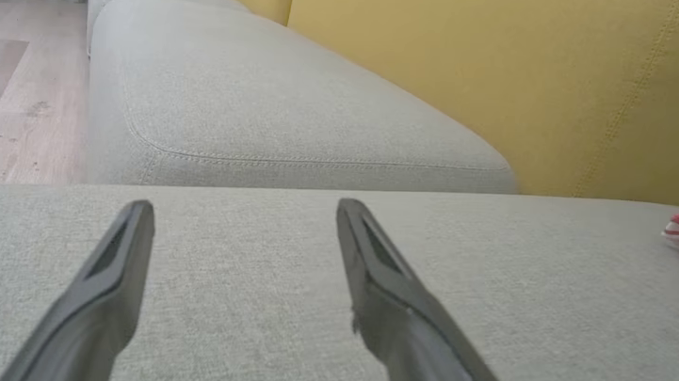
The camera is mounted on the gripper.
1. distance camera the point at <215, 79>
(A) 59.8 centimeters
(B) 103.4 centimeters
(A) 59.8 centimeters
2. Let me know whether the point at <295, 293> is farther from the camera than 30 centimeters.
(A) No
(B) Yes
(A) No
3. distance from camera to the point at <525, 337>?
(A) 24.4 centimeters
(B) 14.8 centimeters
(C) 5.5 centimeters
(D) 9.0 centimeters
(A) 24.4 centimeters
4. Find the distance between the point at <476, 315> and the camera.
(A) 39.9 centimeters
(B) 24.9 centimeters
(B) 24.9 centimeters
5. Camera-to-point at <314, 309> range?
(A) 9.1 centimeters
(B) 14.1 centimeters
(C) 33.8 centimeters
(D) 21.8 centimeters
(D) 21.8 centimeters
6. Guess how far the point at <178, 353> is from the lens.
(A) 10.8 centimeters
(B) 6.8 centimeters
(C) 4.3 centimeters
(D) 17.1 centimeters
(D) 17.1 centimeters
